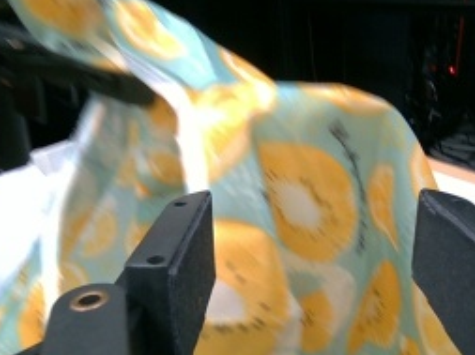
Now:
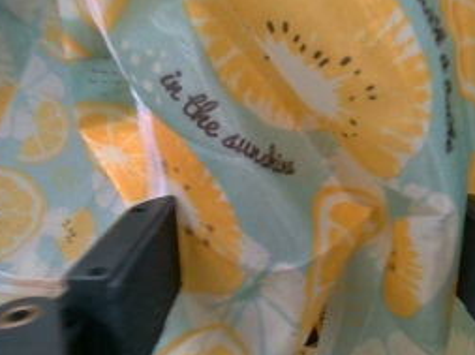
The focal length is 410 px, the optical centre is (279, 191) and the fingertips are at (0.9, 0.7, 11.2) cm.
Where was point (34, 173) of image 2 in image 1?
[86, 264]
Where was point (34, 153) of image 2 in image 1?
[89, 250]
